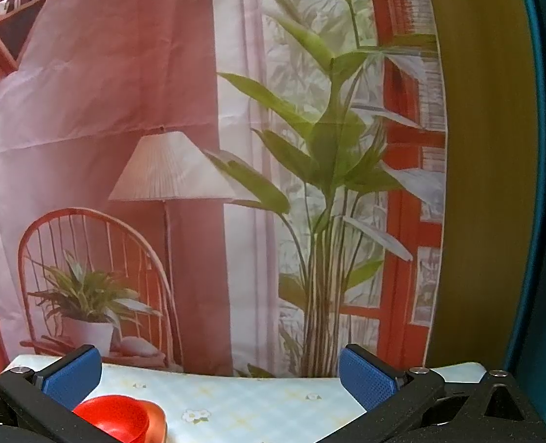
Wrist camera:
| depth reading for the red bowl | 42.3 centimeters |
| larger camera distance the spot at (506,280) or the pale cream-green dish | pale cream-green dish not found |
